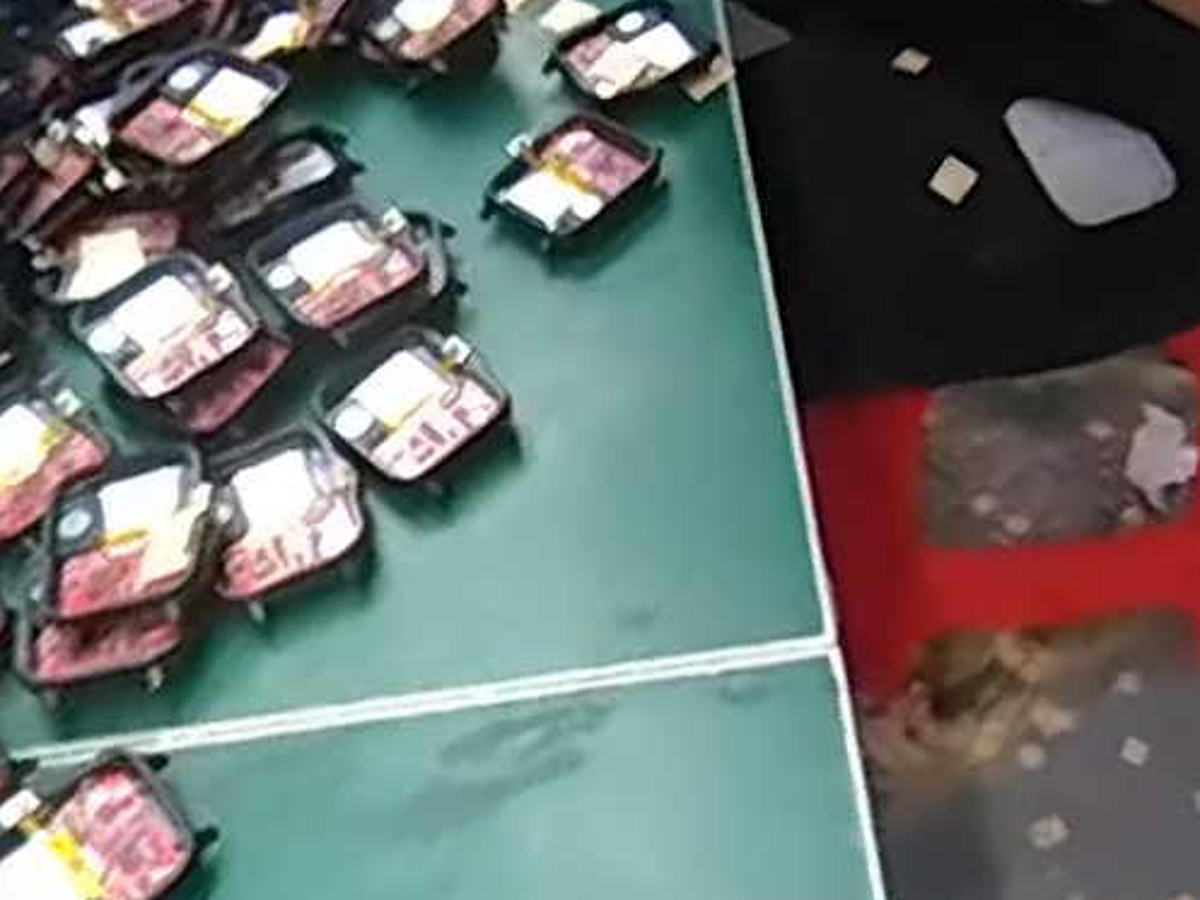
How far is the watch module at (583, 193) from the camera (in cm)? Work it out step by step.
Opposite edges: (613, 123), (532, 245)
Real span: about 4.1 cm
Apparent span = sqrt((613 - 532)^2 + (245 - 123)^2) = 146 px
Focal length: about 1590 px
Distance from the camera = focal length * real span / apparent span = 1590 * 4.1 / 146 = 44.7 cm
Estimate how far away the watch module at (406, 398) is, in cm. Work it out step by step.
Opposite edges: (349, 458), (480, 357)
Real span: about 4.1 cm
Apparent span = sqrt((480 - 349)^2 + (458 - 357)^2) = 165 px
Distance from the camera = focal length * real span / apparent span = 1590 * 4.1 / 165 = 39.5 cm
